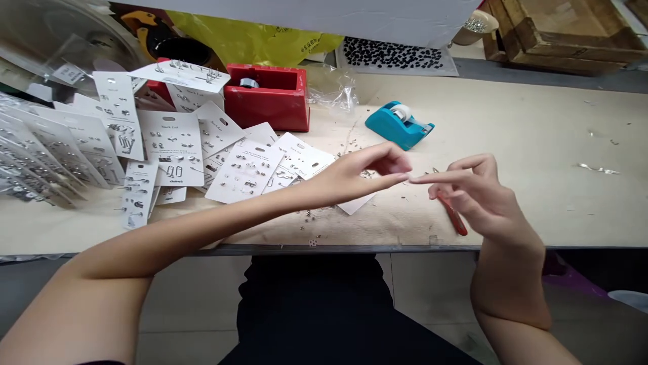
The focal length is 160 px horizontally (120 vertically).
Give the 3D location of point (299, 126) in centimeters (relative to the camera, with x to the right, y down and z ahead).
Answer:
(-5.3, -13.8, 29.8)

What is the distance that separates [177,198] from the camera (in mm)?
233

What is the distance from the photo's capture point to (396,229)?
274mm

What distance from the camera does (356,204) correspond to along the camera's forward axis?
0.27 metres

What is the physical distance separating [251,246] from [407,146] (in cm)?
35.7

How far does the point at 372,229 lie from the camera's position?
0.27 meters

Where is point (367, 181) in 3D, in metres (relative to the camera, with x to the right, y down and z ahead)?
(0.038, -0.001, 0.156)

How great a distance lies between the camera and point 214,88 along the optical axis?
17.8 cm

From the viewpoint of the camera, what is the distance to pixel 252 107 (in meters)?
0.25

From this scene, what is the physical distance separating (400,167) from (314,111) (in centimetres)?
25.4

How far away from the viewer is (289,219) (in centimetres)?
26.2

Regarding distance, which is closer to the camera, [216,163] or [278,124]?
[216,163]

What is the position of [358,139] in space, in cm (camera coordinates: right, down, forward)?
(6.1, -11.4, 31.9)

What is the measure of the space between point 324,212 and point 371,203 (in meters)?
0.09

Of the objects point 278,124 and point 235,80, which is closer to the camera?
point 235,80

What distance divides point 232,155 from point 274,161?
0.06m

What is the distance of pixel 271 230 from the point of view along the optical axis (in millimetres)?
254

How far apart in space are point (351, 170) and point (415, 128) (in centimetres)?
21.4

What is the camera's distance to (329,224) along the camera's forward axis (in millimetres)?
267

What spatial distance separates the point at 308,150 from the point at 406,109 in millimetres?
193
